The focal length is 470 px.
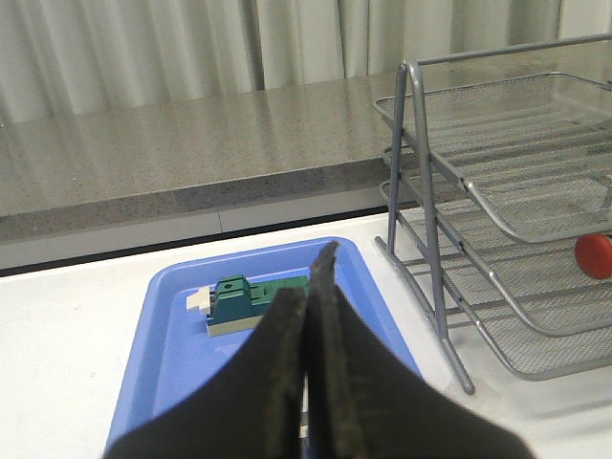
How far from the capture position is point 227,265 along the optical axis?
2.009ft

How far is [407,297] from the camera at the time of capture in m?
0.553

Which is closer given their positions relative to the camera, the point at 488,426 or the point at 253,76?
the point at 488,426

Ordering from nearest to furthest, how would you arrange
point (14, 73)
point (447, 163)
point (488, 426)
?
point (488, 426)
point (447, 163)
point (14, 73)

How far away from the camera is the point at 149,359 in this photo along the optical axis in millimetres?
479

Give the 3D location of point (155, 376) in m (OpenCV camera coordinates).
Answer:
(-0.151, 0.168, 0.472)

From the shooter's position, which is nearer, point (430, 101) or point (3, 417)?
point (3, 417)

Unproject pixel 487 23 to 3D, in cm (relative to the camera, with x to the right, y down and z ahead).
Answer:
(48.4, -49.6, 126.9)

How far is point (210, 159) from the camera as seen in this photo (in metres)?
0.786

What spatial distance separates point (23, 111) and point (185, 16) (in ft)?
1.558

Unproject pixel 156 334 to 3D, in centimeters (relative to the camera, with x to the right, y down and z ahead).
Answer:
(-16.5, 13.8, 51.6)

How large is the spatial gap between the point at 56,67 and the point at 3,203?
1.938 feet

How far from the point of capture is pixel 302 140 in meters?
0.823

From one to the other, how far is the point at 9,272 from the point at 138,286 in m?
0.226

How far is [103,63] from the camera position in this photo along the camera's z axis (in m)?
1.182

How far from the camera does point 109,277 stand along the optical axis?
664 millimetres

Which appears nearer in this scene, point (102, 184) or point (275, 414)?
point (275, 414)

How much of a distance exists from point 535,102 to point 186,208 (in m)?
0.514

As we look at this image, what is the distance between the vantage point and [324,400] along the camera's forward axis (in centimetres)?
7.8

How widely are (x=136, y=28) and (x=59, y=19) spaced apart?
174 millimetres

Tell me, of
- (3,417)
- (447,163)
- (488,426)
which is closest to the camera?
(488,426)

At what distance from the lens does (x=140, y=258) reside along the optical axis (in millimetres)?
701

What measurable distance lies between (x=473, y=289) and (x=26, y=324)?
1.771 feet
